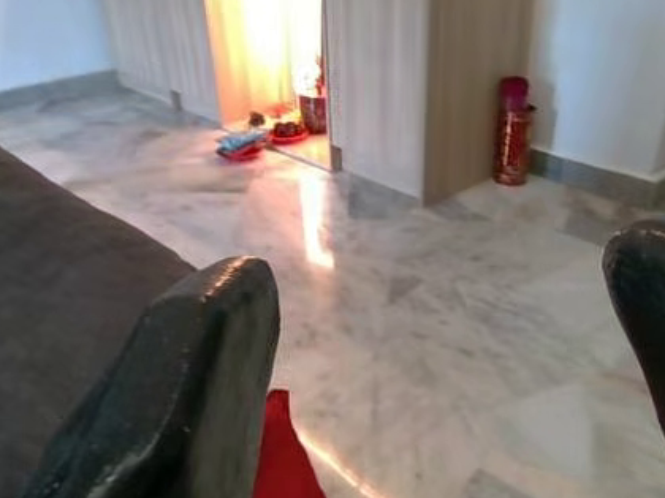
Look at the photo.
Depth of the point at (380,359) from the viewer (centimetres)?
Estimated at 116.7 cm.
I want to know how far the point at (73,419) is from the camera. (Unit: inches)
2.5 in or so.
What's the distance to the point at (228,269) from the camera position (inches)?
Its depth is about 3.3 in.
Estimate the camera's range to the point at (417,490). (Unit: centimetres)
It's roughly 90.4 cm from the lens.
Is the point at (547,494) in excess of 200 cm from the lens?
Nope.
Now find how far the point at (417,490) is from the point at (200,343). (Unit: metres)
About 0.917 m.
